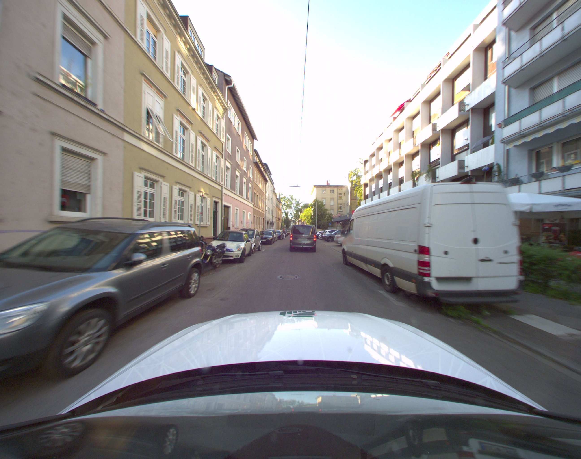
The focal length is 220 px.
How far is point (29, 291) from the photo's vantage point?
2.08 meters

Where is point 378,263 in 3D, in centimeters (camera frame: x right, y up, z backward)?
(235, -99, -608)

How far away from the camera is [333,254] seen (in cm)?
1377

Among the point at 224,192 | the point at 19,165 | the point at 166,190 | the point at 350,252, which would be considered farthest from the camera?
the point at 224,192

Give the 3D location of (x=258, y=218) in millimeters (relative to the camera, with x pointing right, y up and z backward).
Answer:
(-5798, 1536, -35166)

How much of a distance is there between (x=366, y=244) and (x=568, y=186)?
7.72 metres

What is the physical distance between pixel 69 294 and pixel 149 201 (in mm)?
8328

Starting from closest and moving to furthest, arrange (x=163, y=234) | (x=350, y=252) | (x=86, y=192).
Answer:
(x=163, y=234)
(x=86, y=192)
(x=350, y=252)

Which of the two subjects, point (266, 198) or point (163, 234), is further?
point (266, 198)

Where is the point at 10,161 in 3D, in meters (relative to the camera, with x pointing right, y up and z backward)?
(-6.10, 1.42, -4.67)

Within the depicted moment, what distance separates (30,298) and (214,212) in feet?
51.5

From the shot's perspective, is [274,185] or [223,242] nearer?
[223,242]

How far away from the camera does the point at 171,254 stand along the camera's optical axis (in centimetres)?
405

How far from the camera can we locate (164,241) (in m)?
4.01

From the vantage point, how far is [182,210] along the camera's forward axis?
1236 cm

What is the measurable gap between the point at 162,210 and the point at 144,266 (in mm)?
7773

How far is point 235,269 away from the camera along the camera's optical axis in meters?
8.27

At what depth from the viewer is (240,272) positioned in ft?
24.9

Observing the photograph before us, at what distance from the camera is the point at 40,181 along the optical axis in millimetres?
5239

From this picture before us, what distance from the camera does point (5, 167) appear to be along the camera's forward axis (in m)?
4.60

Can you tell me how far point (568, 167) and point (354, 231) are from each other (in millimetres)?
7707

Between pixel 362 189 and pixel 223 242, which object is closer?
pixel 223 242

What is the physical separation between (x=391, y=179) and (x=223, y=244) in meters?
34.8
